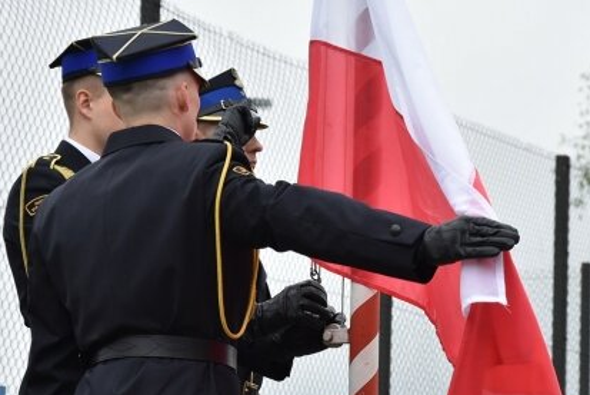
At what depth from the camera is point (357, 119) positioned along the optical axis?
931 cm

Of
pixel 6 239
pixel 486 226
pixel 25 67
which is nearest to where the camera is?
pixel 486 226

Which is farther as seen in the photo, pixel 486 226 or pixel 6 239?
pixel 6 239

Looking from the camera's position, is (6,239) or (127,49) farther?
(6,239)

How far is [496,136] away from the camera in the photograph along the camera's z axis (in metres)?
17.9

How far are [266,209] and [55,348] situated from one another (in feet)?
3.42

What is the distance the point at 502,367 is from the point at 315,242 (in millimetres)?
1613

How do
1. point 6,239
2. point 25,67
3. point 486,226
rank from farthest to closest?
point 25,67, point 6,239, point 486,226

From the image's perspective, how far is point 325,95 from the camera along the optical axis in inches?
369

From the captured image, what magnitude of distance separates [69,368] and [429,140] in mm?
1629

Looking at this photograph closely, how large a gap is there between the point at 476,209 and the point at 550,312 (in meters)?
10.3

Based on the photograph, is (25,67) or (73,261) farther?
(25,67)

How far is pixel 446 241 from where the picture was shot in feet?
22.0

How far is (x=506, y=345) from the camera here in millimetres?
8182

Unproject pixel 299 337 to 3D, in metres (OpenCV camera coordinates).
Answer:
(0.01, 0.39, 8.73)

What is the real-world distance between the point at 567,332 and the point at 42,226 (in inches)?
459

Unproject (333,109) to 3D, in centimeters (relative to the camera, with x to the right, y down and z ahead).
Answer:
(12, -27, 936)

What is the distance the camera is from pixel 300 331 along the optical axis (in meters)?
8.68

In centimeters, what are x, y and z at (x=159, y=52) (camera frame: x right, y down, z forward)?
(-32, -34, 725)

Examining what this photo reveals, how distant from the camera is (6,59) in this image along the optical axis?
12.3 metres

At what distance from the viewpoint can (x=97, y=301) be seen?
277 inches

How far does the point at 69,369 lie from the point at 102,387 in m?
0.67

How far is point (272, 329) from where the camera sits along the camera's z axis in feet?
28.4
